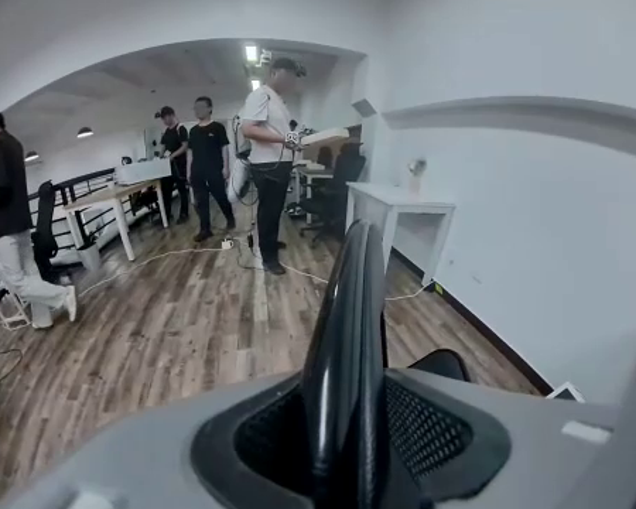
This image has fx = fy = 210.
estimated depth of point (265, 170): 170 centimetres
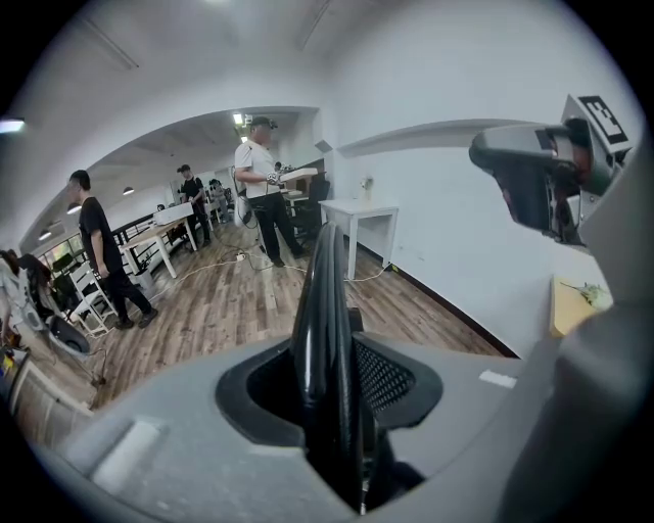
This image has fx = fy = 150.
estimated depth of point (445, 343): 92 centimetres
